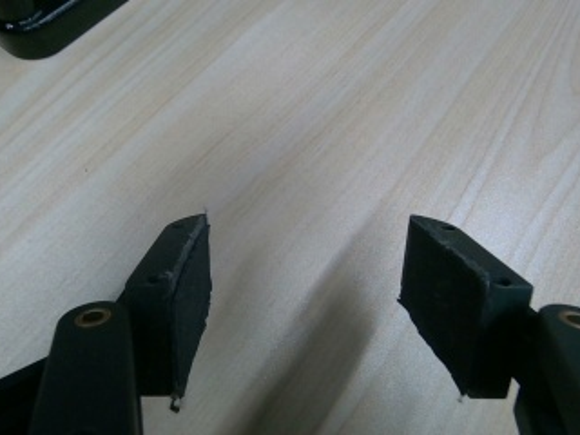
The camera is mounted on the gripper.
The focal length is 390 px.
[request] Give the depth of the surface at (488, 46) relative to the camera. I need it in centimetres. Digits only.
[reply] 17.2
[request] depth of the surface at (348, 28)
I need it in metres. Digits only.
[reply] 0.167
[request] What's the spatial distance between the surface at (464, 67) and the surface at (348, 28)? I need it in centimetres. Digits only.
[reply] 5.1
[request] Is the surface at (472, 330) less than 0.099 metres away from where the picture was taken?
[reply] yes
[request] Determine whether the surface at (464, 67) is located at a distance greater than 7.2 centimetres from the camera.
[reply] yes
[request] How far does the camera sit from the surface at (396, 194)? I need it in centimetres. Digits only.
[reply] 14.3
